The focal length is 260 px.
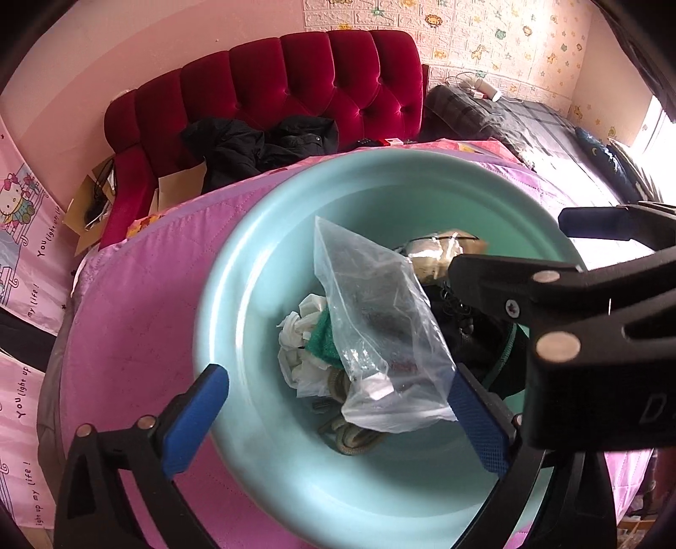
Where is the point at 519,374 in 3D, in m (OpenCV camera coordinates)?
(0.127, 0.056, 0.137)

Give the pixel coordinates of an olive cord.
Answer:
(351, 439)

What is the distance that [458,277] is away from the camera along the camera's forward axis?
0.086 meters

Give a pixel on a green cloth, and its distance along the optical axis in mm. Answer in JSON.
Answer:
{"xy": [323, 338], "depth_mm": 147}

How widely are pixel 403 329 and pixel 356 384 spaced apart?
38 mm

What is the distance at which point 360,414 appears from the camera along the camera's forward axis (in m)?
0.128

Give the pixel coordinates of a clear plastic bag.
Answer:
[372, 321]

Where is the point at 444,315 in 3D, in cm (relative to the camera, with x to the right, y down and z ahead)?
(7.1, 1.5, 15.5)

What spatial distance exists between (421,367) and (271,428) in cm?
8.8

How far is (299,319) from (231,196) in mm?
211

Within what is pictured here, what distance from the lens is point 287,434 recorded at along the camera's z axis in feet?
0.449

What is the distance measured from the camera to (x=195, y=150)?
692 mm

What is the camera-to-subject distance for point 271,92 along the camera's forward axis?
2.229 ft

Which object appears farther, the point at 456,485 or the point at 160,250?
the point at 160,250

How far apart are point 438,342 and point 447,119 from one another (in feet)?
3.984

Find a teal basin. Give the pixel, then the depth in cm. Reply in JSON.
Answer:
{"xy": [262, 262], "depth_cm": 16.3}

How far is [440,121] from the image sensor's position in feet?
3.129

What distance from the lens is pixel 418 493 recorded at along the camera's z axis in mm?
121

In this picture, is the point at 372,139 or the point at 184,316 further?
the point at 372,139

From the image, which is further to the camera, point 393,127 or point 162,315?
point 393,127

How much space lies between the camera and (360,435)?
0.160m
